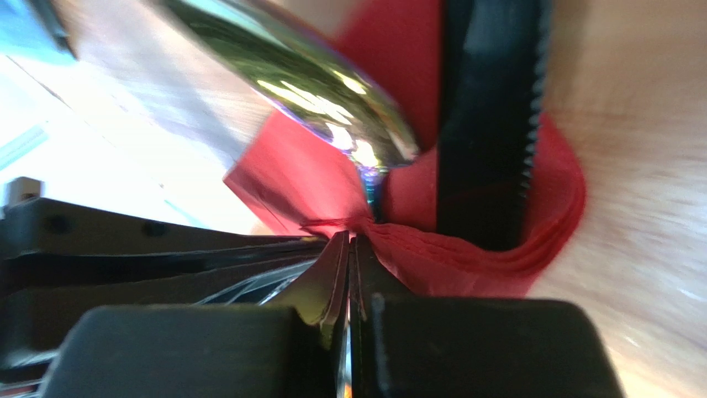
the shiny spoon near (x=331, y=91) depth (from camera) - 8 centimeters
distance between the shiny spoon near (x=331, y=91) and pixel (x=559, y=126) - 5 centimeters
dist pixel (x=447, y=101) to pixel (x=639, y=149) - 3 centimeters
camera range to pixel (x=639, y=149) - 5 centimeters
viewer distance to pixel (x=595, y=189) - 6 centimeters
